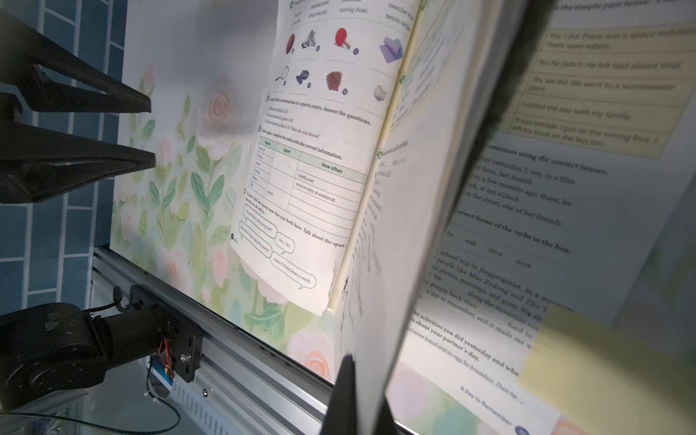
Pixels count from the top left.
| camera-to-yellow sticky note seen at x=610, y=361 distance (inches) | 5 |
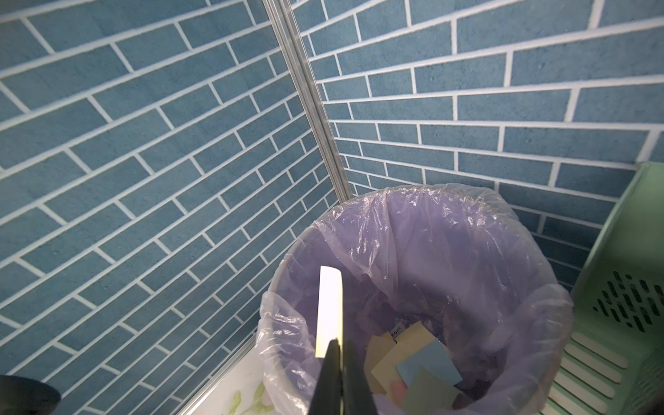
| camera-to-purple bin seen at x=467, y=251 distance (inches) | 11 |
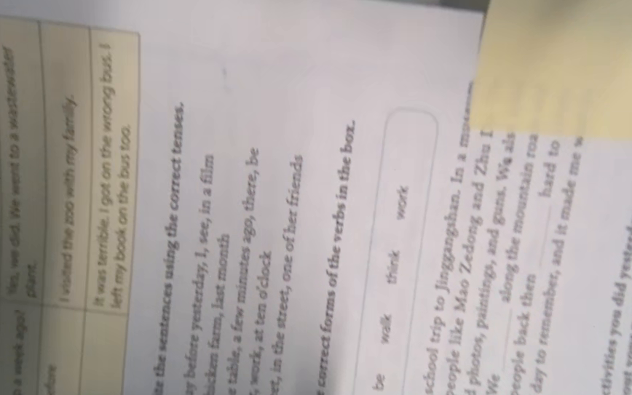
| camera-to-paper seen at x=615, y=4 distance (inches) | 5 |
